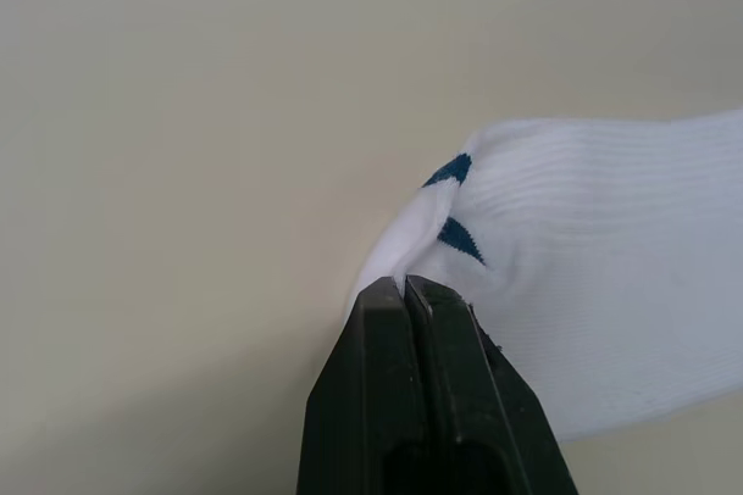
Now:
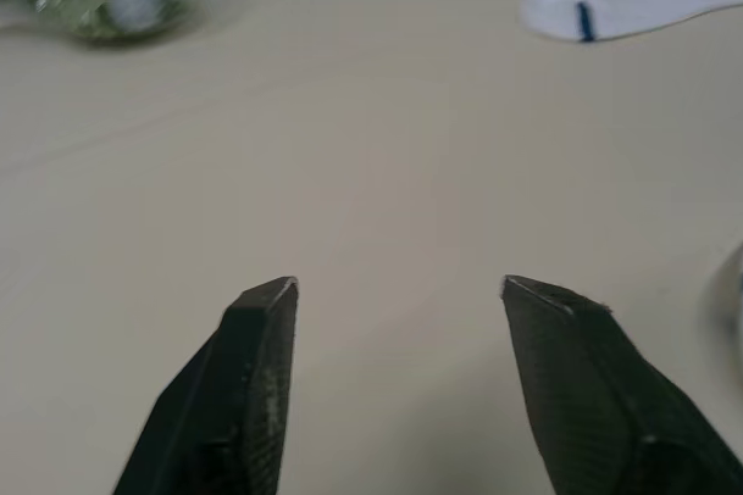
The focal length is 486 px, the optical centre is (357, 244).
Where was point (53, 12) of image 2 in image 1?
out of view
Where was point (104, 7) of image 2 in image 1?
out of view
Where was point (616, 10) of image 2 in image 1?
out of view
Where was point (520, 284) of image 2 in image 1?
on the gripper
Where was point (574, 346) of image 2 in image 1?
on the gripper
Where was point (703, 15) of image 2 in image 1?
out of view
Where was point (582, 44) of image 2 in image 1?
out of view
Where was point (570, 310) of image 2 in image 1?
on the gripper
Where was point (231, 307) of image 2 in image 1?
on the gripper
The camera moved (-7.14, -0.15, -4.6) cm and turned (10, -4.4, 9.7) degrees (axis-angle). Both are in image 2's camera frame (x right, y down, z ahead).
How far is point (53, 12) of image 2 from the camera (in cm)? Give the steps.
Match in image 1: out of view, so can't triangulate
Depth ~ 31.0 cm
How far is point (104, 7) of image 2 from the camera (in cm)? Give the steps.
Match in image 1: out of view, so can't triangulate
Depth ~ 29.6 cm
